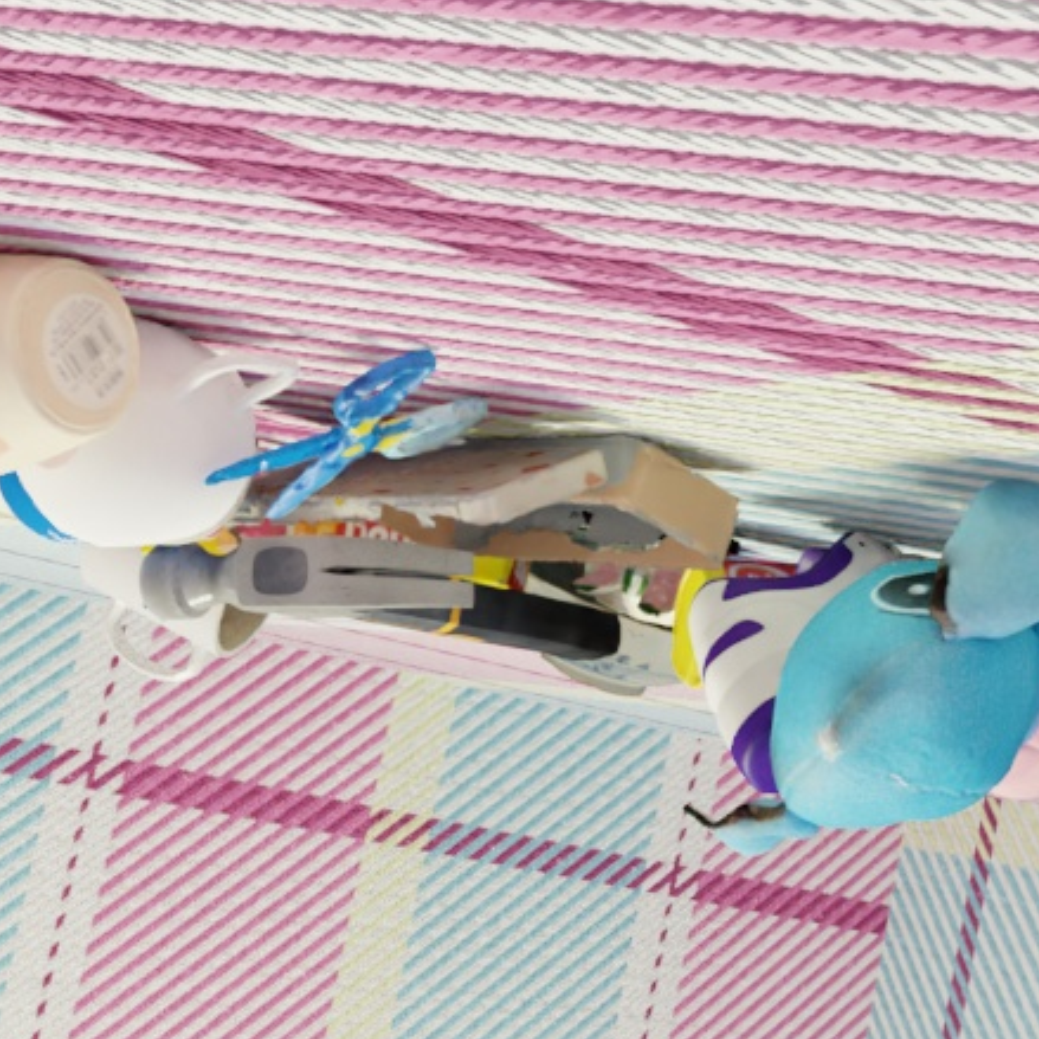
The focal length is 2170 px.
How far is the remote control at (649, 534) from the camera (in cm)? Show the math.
Edge pixels: (567, 530), (733, 540)
Real span across the line of sight ≈ 8.3 cm
Apparent span = √((733 − 567)² + (540 − 530)²) = 166 px
Depth = focal length × real span / apparent span = 2170 × 8.3 / 166 = 108.5 cm
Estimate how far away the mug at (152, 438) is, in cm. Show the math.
Edge pixels: (246, 353), (74, 542)
Real span across the line of sight ≈ 9.9 cm
Apparent span = √((246 − 74)² + (542 − 353)²) = 256 px
Depth = focal length × real span / apparent span = 2170 × 9.9 / 256 = 83.9 cm
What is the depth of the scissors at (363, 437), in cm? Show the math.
Edge pixels: (206, 484), (433, 369)
Real span across the line of sight ≈ 9.9 cm
Apparent span = √((433 − 206)² + (484 − 369)²) = 254 px
Depth = focal length × real span / apparent span = 2170 × 9.9 / 254 = 84.6 cm
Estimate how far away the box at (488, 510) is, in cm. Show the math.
Edge pixels: (310, 500), (737, 523)
Real span across the line of sight ≈ 18.9 cm
Apparent span = √((737 − 310)² + (523 − 500)²) = 428 px
Depth = focal length × real span / apparent span = 2170 × 18.9 / 428 = 95.8 cm
